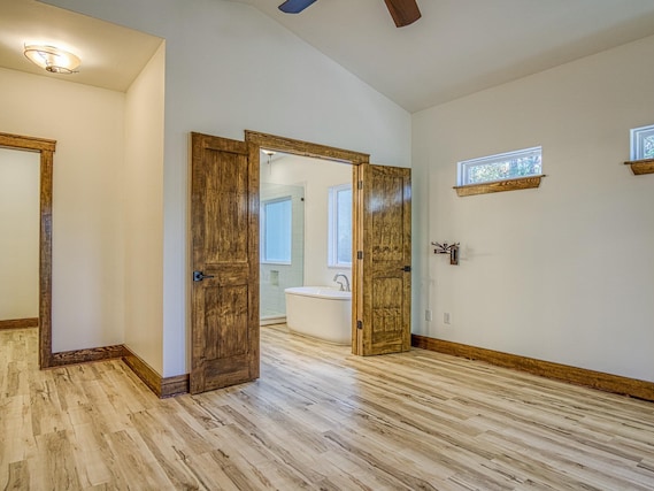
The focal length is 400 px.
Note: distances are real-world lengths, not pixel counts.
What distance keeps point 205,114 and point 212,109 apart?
80 mm

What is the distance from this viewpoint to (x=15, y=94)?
401 centimetres

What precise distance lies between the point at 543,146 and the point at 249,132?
9.12 ft

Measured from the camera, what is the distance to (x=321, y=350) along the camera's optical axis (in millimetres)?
4829

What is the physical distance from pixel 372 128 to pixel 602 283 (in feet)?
9.29

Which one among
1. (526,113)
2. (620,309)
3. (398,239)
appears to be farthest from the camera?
(398,239)

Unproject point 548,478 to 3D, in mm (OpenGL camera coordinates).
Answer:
(1153, -1211, -2064)

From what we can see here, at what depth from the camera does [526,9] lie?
124 inches

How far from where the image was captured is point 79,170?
4.34 meters

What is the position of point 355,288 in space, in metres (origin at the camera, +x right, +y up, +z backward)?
(0.33, -0.48, -4.59)

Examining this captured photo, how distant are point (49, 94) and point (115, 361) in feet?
9.25

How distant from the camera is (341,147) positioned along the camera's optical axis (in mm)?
4430

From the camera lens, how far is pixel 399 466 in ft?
7.22

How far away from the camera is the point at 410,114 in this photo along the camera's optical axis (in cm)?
508

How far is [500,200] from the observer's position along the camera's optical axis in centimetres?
415

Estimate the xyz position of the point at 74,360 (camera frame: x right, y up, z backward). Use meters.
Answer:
(-2.61, -1.19, -4.29)

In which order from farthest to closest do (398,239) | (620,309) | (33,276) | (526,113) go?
(33,276) > (398,239) > (526,113) > (620,309)

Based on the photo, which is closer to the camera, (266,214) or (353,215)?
(353,215)

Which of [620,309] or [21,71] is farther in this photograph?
[21,71]

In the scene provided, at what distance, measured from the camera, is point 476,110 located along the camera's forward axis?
173 inches

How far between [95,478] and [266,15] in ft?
12.7

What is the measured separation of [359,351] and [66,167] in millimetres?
3659

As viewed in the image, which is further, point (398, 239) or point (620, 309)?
point (398, 239)
